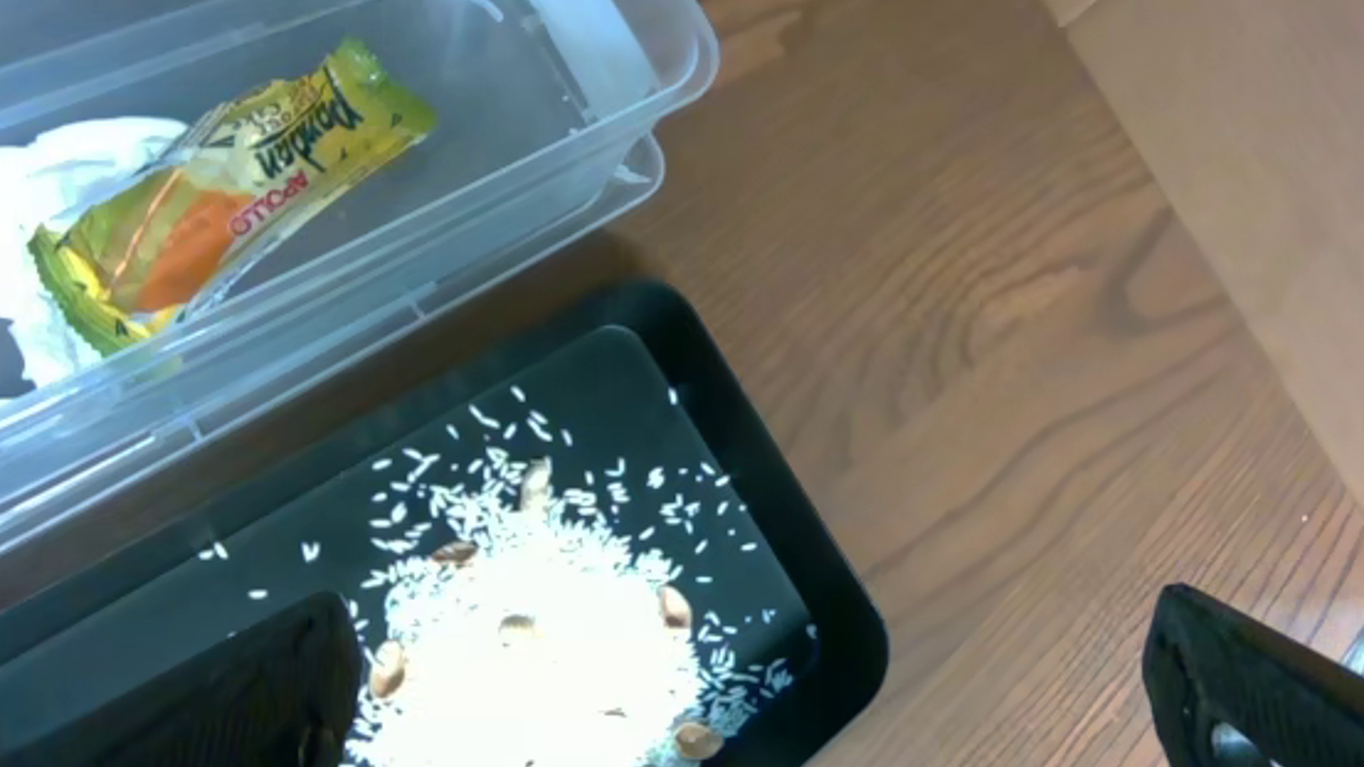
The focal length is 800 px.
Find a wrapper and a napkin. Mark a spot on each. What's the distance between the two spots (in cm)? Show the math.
Wrapper: at (228, 176), depth ≈ 26.2 cm
Napkin: at (28, 203), depth ≈ 24.0 cm
Difference in the image plane ≈ 4.8 cm
Depth difference = 26.2 − 24.0 = 2.2 cm
Distance = √(difference in the image plane² + depth difference²) = √(4.8² + 2.2²) = 5.3 cm
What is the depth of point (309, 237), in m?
0.291
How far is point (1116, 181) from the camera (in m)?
0.459
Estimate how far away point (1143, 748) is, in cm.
39.3
